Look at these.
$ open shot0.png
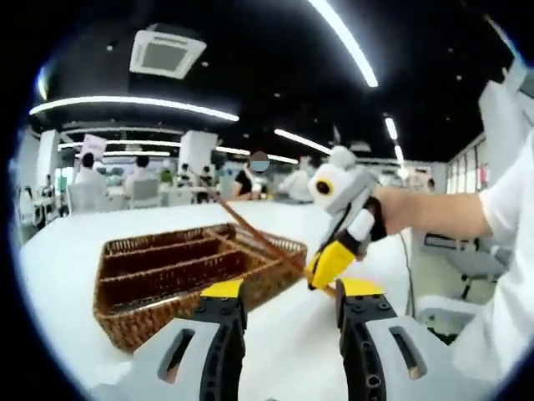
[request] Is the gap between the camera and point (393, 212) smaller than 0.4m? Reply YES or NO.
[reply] YES
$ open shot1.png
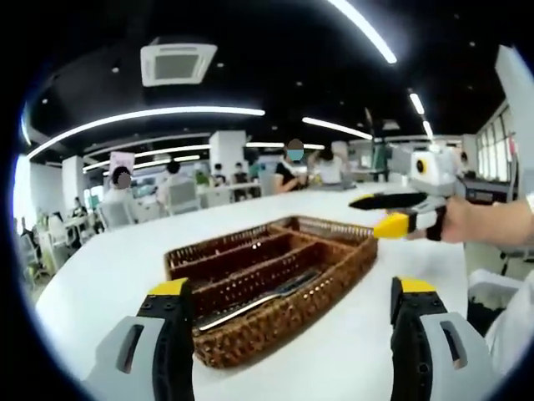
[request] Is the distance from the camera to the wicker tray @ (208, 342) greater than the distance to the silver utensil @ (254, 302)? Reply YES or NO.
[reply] NO
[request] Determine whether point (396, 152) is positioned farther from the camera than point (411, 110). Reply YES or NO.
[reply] YES
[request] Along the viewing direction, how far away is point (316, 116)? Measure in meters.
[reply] 3.906m
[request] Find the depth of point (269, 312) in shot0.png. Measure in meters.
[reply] 0.201m
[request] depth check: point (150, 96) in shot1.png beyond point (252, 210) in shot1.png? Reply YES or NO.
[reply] YES
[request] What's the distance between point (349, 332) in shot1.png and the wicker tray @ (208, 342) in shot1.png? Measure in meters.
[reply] 0.145m
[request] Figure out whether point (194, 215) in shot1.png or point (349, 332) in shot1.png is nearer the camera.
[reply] point (349, 332) in shot1.png
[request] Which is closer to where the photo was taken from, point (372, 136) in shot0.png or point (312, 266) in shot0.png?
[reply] point (312, 266) in shot0.png
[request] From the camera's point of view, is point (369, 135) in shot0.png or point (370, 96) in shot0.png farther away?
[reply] point (369, 135) in shot0.png
